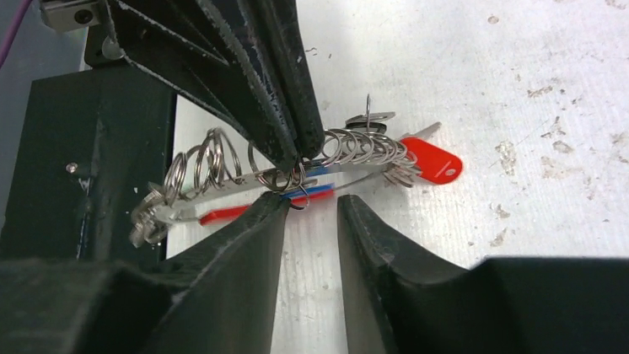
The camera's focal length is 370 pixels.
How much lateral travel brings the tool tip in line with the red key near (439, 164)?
0.078m to the right
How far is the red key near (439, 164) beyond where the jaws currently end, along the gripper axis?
0.058m
